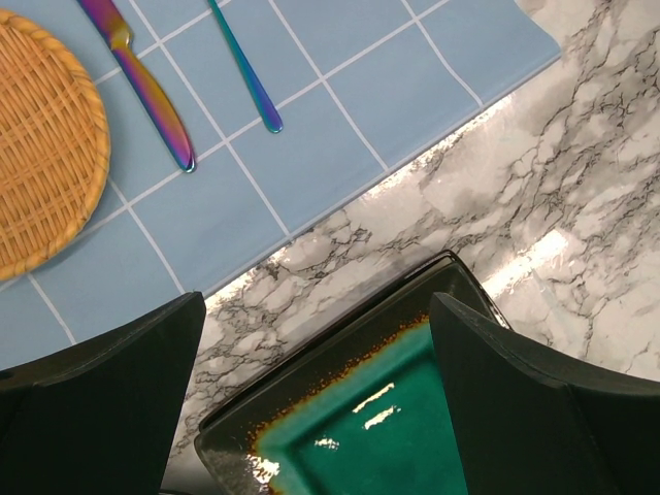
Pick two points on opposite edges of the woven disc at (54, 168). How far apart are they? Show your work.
Real size ≈ 13.7 cm
Endpoints: (54, 38), (54, 254)
Size in pixels = 254 − 38 = 216 px
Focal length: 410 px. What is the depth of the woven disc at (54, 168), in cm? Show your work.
Depth = focal length × real size / size in pixels = 410 × 13.7 / 216 = 26.0 cm
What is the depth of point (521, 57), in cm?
29.1
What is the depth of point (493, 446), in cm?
9.3
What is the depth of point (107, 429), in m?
0.088
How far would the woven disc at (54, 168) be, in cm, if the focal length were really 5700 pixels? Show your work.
Depth = focal length × real size / size in pixels = 5700 × 13.7 / 216 = 361.5 cm
